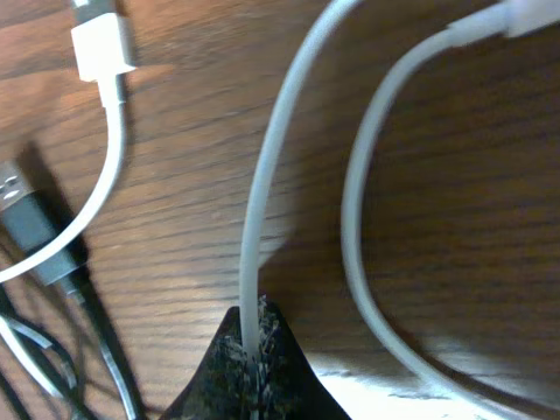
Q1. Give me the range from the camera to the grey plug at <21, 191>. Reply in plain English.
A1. The distance between the camera and the grey plug at <21, 191> comes out to 11.0 cm.

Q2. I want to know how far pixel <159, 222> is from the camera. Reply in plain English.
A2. Pixel <159, 222> appears at a camera distance of 10.4 cm.

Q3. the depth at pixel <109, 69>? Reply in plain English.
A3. Pixel <109, 69> is at a depth of 9.5 cm.

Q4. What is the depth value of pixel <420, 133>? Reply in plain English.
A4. Measured from the camera, pixel <420, 133> is 8.0 cm away.

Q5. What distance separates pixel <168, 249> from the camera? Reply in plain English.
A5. Pixel <168, 249> lies at roughly 10.5 cm from the camera.

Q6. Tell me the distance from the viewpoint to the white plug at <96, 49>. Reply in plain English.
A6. The white plug at <96, 49> is at a depth of 9.5 cm.

